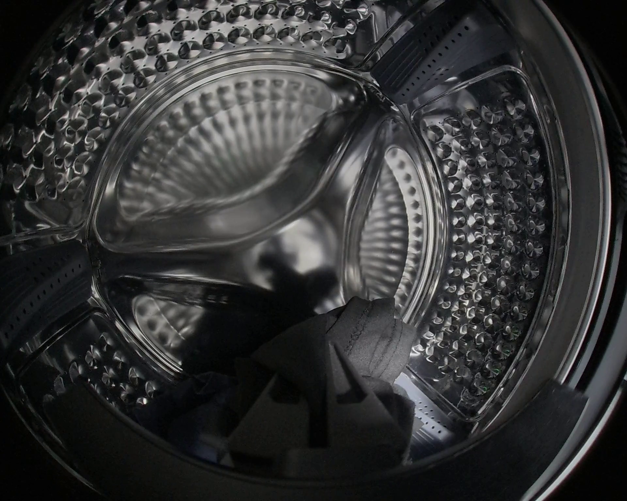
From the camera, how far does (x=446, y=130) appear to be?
0.165 m

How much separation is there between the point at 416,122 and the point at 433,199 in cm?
12.4

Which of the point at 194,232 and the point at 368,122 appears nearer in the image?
the point at 194,232

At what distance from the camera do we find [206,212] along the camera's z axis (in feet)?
0.468

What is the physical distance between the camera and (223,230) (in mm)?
146

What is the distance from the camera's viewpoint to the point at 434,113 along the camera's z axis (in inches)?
6.30

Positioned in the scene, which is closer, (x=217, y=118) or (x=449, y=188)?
(x=217, y=118)

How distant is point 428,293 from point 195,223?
13.73 inches

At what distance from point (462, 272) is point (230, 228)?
31.8 centimetres

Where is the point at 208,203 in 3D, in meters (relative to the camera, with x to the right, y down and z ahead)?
(-0.100, -0.044, 0.142)

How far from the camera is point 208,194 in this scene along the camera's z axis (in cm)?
14.1

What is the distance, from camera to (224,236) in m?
0.148

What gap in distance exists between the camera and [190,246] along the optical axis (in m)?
0.143

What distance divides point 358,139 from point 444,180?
159mm

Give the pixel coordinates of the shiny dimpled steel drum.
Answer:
(490,196)

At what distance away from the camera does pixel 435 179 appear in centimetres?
22.3

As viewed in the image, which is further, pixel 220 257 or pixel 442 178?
pixel 442 178

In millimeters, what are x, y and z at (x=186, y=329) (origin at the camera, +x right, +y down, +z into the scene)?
(-160, 101, 170)
